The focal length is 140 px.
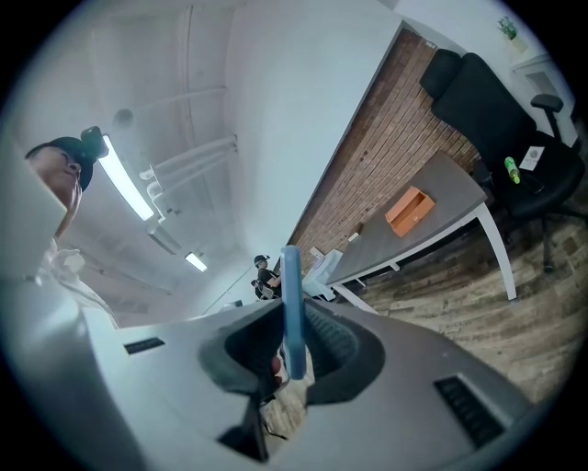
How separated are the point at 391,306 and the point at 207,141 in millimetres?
3090

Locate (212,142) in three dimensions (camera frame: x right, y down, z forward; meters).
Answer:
(-1.054, -1.178, 1.437)

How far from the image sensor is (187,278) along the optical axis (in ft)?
12.819

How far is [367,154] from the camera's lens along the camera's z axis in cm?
100.2

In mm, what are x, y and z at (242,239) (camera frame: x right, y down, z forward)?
(-1703, 204, 4327)

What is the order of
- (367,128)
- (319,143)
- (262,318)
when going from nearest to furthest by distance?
1. (262,318)
2. (367,128)
3. (319,143)

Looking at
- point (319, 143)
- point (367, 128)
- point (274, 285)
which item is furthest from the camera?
point (274, 285)

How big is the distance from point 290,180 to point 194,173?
1307 millimetres

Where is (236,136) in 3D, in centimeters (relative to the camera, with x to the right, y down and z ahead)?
(-79.9, -133.9, 159.9)

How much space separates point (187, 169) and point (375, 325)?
2.116 metres

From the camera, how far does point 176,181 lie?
138.1 centimetres

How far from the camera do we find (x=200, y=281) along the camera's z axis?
4.040 metres

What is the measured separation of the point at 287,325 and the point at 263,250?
3725mm

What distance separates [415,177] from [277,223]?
77.09 inches

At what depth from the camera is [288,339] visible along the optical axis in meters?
0.094

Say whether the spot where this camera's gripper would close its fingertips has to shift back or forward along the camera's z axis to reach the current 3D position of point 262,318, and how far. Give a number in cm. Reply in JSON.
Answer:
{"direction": "back", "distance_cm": 2.7}

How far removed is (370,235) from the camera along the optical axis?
101.5 cm

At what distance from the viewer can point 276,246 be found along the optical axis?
2950 mm

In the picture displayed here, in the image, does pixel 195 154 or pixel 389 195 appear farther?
pixel 195 154

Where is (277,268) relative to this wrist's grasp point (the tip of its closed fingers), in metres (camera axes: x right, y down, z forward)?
(-0.479, 0.974, 3.879)

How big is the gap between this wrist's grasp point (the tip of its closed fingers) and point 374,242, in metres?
0.946

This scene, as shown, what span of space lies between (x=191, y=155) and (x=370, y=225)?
84.20 inches

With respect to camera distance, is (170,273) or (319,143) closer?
(319,143)

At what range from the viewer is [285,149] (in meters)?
1.325

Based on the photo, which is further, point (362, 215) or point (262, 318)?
point (362, 215)

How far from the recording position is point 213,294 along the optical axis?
394.8 centimetres

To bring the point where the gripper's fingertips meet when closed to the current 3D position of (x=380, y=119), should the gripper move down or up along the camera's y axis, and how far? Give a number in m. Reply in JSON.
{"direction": "up", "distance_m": 0.914}
